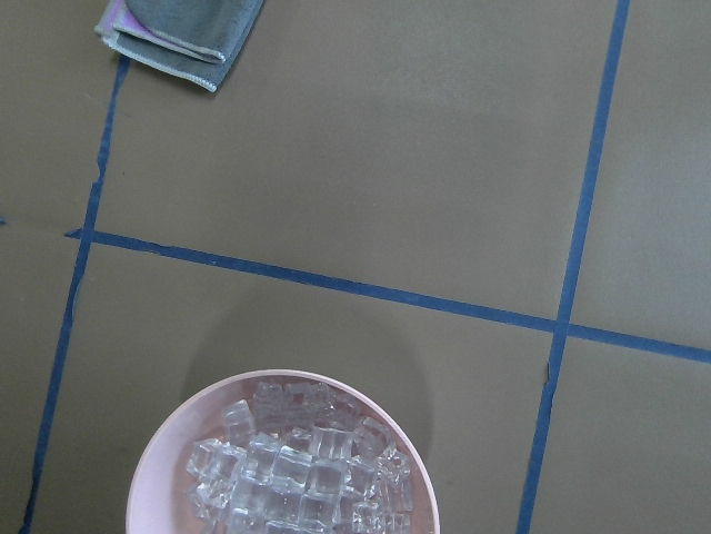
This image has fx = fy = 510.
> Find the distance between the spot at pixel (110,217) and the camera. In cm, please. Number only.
44
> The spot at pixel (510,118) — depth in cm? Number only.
42
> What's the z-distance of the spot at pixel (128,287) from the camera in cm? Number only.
44
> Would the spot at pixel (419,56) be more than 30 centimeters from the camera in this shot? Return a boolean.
true
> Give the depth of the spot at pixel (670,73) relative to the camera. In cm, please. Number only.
41
